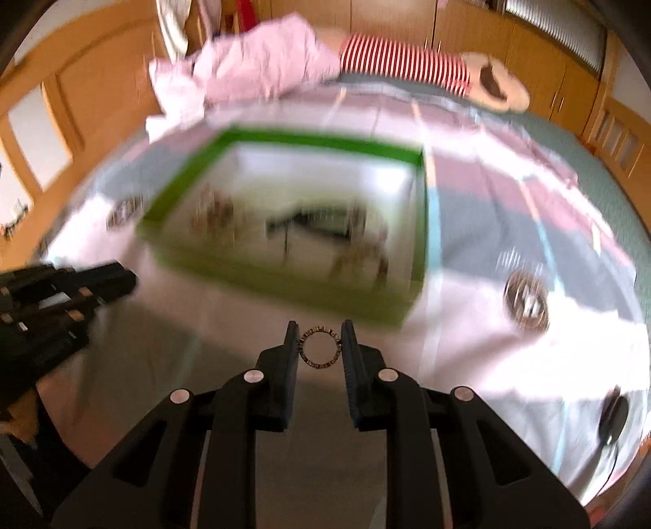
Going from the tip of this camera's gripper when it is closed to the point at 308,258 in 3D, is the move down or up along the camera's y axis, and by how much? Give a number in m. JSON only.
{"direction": "up", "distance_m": 0.043}

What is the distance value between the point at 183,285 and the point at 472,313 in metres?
0.307

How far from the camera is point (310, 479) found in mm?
142

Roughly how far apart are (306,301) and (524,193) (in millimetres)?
433

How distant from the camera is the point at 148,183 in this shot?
0.359m

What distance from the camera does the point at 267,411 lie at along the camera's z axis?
0.063 m

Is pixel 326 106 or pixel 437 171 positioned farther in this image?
pixel 326 106

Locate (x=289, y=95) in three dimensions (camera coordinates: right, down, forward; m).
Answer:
(-0.091, -0.470, 0.574)

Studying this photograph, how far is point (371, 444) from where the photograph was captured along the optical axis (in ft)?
0.519

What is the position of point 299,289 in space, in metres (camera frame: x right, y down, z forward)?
(-0.018, 0.020, 0.199)

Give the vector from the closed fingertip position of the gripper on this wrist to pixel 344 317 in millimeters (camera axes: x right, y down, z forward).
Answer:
(18, 10, 89)

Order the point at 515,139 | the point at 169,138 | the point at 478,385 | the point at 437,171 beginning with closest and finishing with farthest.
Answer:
the point at 478,385 < the point at 437,171 < the point at 169,138 < the point at 515,139

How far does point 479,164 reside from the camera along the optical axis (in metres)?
0.373

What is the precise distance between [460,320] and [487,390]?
0.249 ft

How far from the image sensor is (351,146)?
11.42 inches

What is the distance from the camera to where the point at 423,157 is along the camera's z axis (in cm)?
24.9

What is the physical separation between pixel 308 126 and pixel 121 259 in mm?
407

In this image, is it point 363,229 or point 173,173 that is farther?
point 173,173

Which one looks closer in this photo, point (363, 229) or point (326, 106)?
point (363, 229)

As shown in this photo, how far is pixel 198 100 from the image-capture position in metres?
0.448

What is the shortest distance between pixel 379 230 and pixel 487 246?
0.144 metres

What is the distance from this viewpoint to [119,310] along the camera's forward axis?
0.222 metres

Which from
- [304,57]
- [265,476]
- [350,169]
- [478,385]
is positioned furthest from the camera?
[304,57]

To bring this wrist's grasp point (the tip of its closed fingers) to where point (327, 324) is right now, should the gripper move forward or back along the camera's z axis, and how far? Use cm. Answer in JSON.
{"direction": "forward", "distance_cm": 8.9}

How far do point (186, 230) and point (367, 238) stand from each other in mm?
213

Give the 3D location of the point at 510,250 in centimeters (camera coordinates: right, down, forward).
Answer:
(24.9, -1.9, 26.2)

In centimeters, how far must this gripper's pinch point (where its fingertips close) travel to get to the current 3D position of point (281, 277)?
7.3
